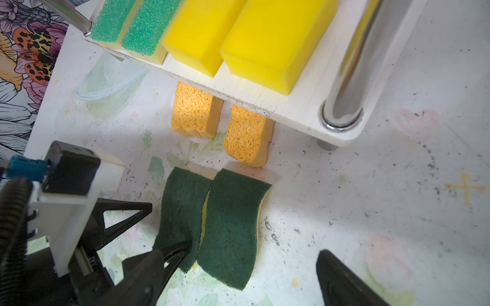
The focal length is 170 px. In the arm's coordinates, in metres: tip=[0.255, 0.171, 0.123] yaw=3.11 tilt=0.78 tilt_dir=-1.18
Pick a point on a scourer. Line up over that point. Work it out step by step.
Scourer: at (227, 255)
Going straight down, the gripper lands at: (275, 230)
Offset right in the image ≈ -0.050 m
Offset up in the image ≈ -0.024 m
Image right, in the arm's axes = (cos(yaw), sin(yaw)) = (cos(3.11), sin(3.11)) = (-1.000, 0.032)
Image up, in the arm's axes = (-sin(yaw), cos(yaw)) = (-0.032, -1.000)
Move = offset right * image right + offset up * image up = -0.050 * (-1.000, 0.032) + (-0.024) * (-0.032, -1.000) = (0.051, 0.022) m
Goal = tip + move = (0.255, 0.171) + (0.051, 0.022) = (0.306, 0.193) m
Distance to move = sqrt(0.051^2 + 0.022^2) = 0.056 m
Lined up already (within 0.02 m)? 0.056 >= 0.02, so no
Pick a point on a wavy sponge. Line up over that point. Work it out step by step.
Wavy sponge: at (196, 114)
Going straight down, the gripper lands at: (275, 230)
Offset right in the image ≈ -0.094 m
Offset up in the image ≈ 0.140 m
Image right, in the arm's axes = (cos(yaw), sin(yaw)) = (cos(3.11), sin(3.11)) = (-1.000, 0.032)
Image up, in the arm's axes = (-sin(yaw), cos(yaw)) = (-0.032, -1.000)
Move = offset right * image right + offset up * image up = -0.094 * (-1.000, 0.032) + 0.140 * (-0.032, -1.000) = (0.090, -0.143) m
Goal = tip + move = (0.255, 0.171) + (0.090, -0.143) = (0.345, 0.028) m
Distance to move = sqrt(0.090^2 + (-0.143)^2) = 0.169 m
Lined up already (within 0.02 m)? 0.169 >= 0.02, so no
